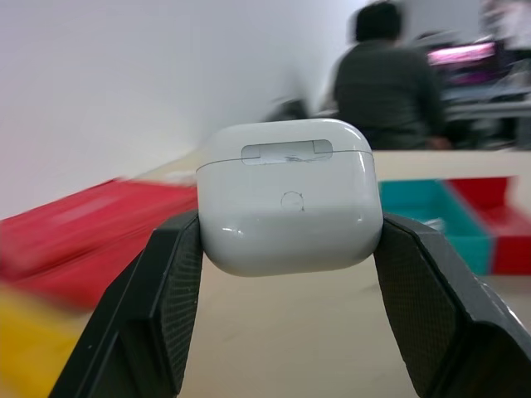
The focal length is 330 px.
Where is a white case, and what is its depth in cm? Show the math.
Location: (288, 188)
Edges: (199, 205), (377, 189)
Span in pixels = sqrt((377 - 199)^2 + (205 - 189)^2) = 179 px
Actual span: about 5.2 cm
Depth = focal length * actual span / span in pixels = 330 * 5.2 / 179 = 9.6 cm
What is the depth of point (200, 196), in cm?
9.8
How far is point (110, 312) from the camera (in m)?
0.061
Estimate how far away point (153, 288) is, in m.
0.063
